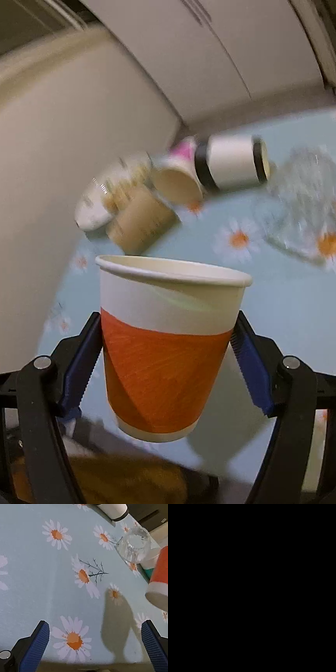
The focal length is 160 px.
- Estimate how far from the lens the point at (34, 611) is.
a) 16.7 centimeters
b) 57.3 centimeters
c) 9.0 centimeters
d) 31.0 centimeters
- a
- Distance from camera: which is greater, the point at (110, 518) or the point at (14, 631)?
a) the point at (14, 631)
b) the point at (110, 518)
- b
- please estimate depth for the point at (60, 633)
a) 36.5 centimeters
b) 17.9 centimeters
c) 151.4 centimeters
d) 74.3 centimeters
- b
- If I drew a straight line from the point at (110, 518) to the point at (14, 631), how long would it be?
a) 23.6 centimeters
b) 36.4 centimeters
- b
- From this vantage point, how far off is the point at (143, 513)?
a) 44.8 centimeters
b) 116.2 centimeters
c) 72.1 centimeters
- b
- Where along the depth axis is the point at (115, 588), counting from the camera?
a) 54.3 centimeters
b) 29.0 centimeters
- b
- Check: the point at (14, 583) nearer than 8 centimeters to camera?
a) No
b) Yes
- a
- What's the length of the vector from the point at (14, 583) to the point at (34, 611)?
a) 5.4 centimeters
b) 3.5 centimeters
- b
